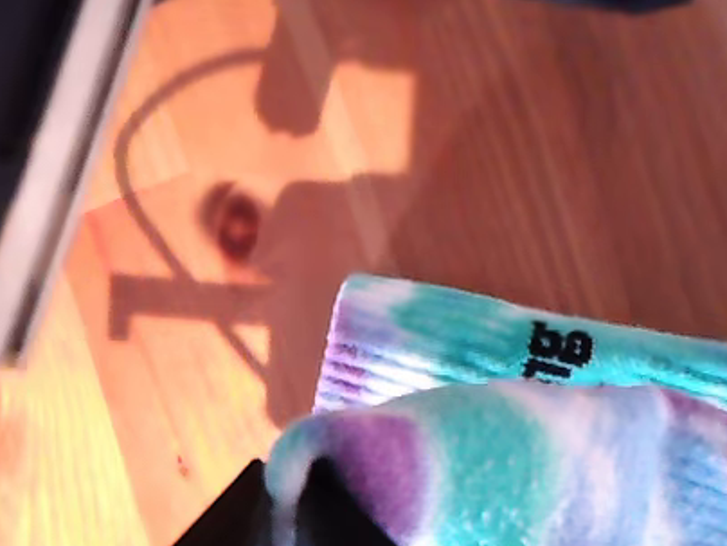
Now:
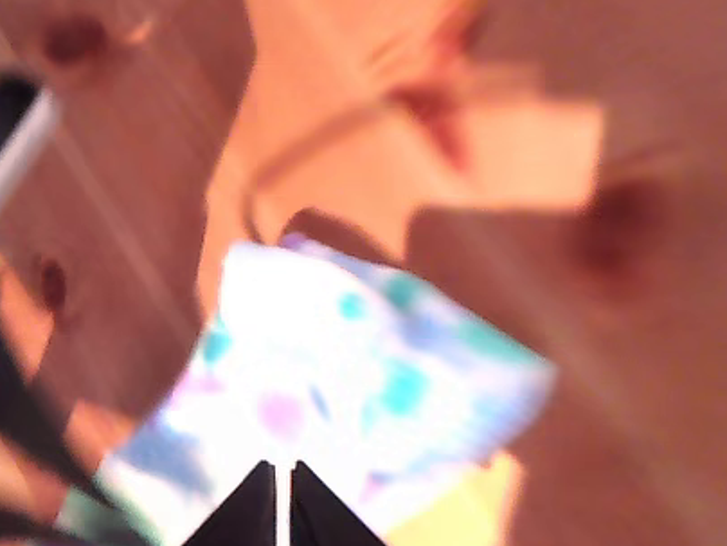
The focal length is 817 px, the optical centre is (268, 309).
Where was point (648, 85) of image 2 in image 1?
out of view
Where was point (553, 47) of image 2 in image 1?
out of view
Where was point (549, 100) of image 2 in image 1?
out of view
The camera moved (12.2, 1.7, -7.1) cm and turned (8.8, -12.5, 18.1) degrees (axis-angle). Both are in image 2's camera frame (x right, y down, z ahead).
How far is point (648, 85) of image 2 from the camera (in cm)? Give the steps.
Same point in image 1: out of view, so can't triangulate
Estimated depth ≈ 19.9 cm
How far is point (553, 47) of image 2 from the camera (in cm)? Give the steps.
Same point in image 1: out of view, so can't triangulate
Estimated depth ≈ 20.9 cm
